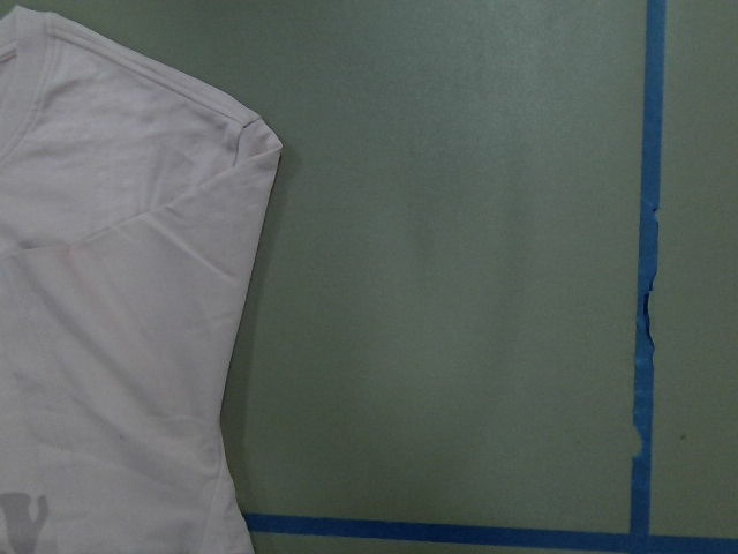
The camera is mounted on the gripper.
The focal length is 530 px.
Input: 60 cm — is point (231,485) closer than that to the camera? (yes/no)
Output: yes
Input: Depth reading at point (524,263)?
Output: Close to 28.5 cm.
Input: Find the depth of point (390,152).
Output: Estimated at 29.2 cm.
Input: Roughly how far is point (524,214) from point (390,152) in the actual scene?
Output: Approximately 7.9 cm.
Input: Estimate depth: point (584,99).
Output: Point (584,99) sits about 28.7 cm away.
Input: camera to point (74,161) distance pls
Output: It's roughly 30.0 cm from the lens.
